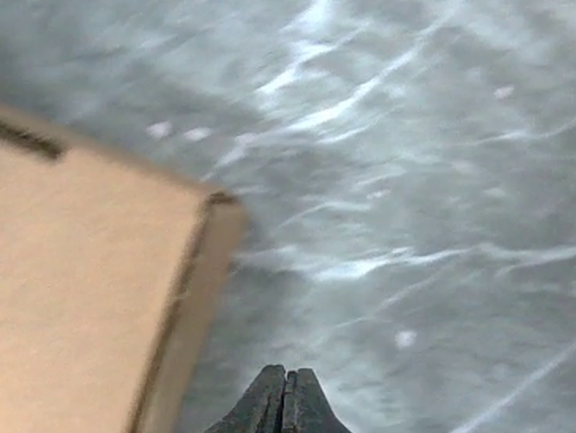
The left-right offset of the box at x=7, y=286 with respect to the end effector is 2.4 inches to the left.
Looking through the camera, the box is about 5.1 inches away.
